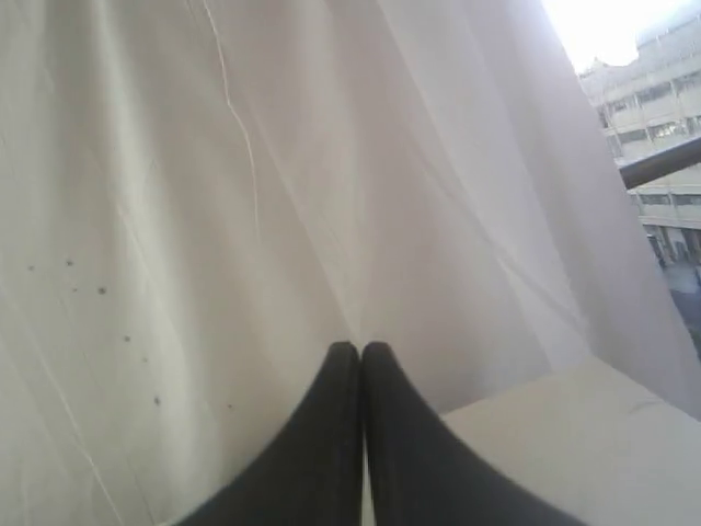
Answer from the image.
the spot at x=382, y=27 behind the spot at x=520, y=509 (depth): 72.1cm
lens-to-spot at x=665, y=425 distance: 54.0cm
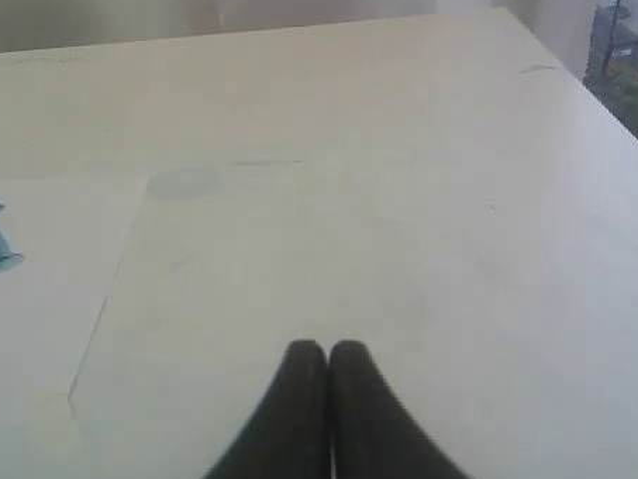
the spot at x=485, y=7 behind the spot at x=82, y=413 (depth): 45.9cm
lens-to-spot at x=397, y=117 distance: 53.7cm
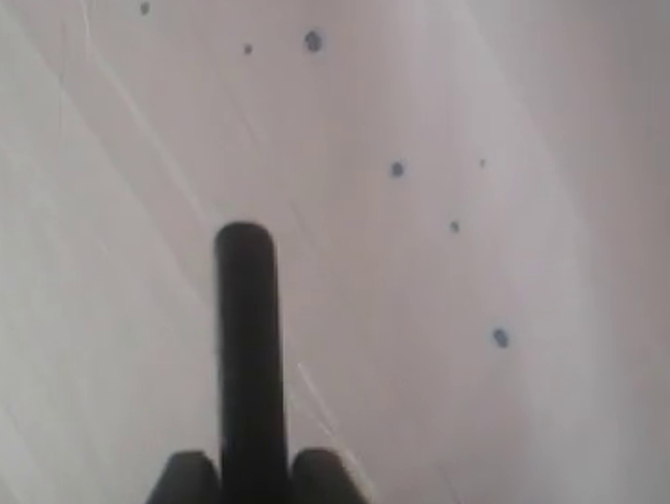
lens-to-spot at x=376, y=256 distance: 52.0cm
